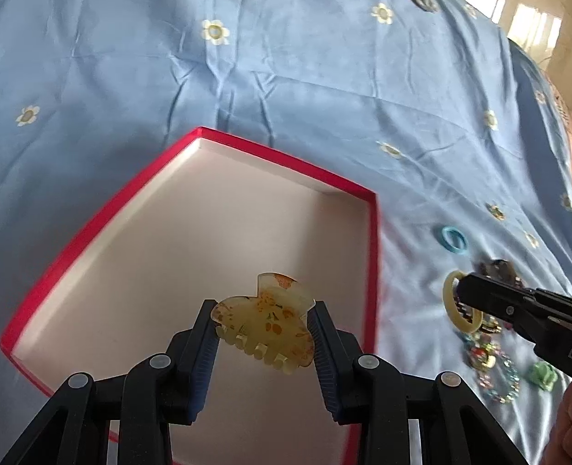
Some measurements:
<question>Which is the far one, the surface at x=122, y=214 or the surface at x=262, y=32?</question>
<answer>the surface at x=262, y=32</answer>
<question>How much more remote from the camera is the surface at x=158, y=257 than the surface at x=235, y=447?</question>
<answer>7.2 centimetres</answer>
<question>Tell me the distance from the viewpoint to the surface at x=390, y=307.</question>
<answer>22.8 centimetres</answer>
